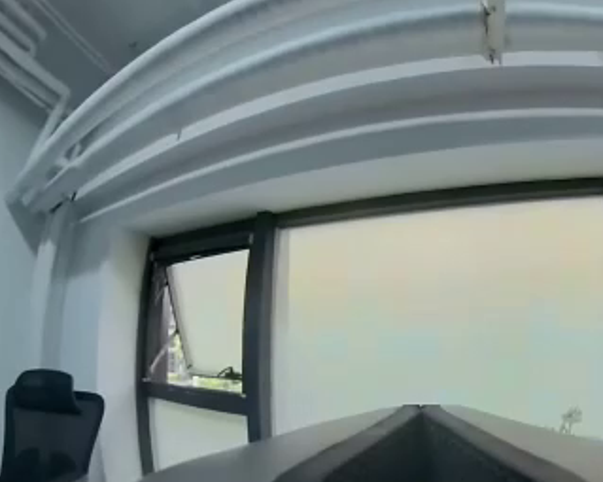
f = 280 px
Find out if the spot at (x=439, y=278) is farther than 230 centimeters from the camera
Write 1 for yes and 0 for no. 0
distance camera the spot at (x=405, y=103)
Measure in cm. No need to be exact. 95 centimeters
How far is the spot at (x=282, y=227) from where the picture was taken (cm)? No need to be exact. 144 centimeters
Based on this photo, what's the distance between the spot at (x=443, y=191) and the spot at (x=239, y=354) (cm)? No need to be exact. 124 centimeters
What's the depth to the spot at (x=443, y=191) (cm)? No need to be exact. 107 centimeters
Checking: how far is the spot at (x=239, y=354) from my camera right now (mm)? 1433 millimeters
